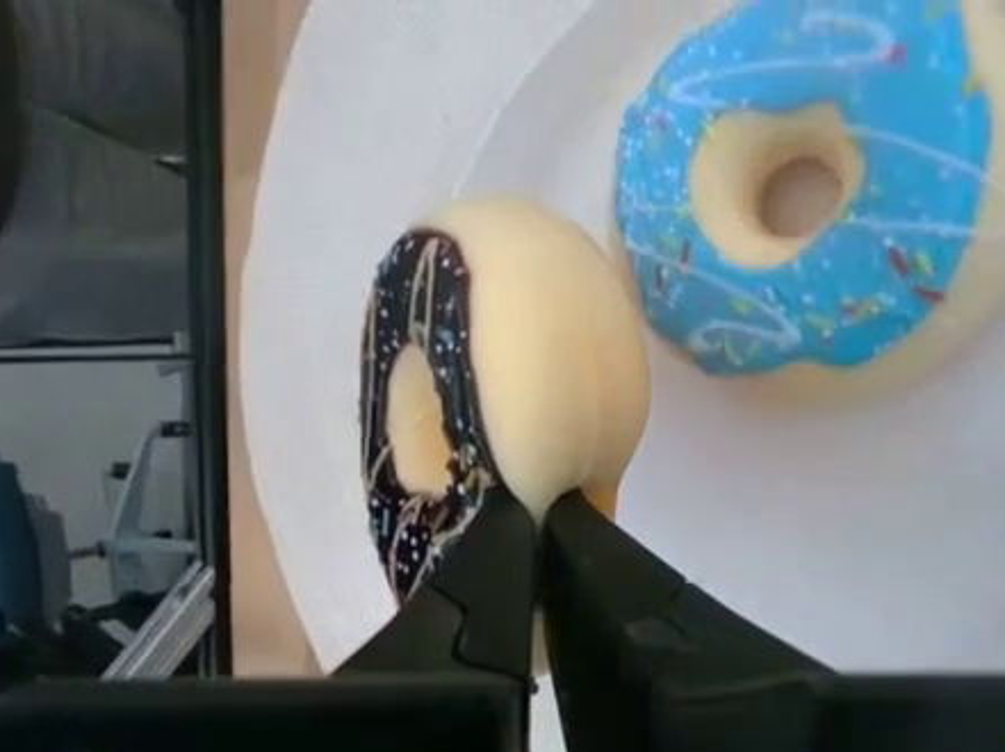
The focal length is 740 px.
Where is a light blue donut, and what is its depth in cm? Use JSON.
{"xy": [867, 55], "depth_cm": 12.5}
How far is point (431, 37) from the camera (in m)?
0.229
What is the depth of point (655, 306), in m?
0.152
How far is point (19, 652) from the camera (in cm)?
49.2
